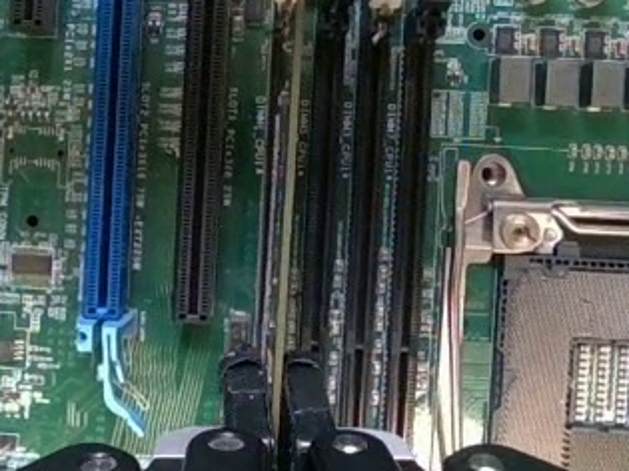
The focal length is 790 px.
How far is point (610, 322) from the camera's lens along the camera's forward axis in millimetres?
192

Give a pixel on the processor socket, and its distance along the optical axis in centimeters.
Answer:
(610,372), 19.4 centimeters

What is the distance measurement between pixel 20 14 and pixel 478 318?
0.125m

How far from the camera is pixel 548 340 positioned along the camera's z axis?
19.1 centimetres

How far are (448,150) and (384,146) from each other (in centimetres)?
1.5

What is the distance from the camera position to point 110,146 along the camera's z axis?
0.564ft

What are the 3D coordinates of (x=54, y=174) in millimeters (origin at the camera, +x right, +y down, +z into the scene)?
(-61, -14, 179)

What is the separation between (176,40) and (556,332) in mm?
110

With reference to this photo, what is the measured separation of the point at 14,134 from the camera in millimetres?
178

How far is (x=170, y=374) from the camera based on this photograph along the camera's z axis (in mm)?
186

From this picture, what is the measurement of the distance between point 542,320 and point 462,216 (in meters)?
0.030

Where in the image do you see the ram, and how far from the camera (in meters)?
[272,250], 0.184 meters

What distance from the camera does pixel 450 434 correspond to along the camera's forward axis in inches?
7.48

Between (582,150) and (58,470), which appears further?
(582,150)

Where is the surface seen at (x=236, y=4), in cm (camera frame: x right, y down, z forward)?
(-1.8, -5.4, 17.9)

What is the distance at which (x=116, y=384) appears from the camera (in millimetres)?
177

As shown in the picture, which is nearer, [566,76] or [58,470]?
[58,470]

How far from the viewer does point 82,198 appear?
0.181 metres
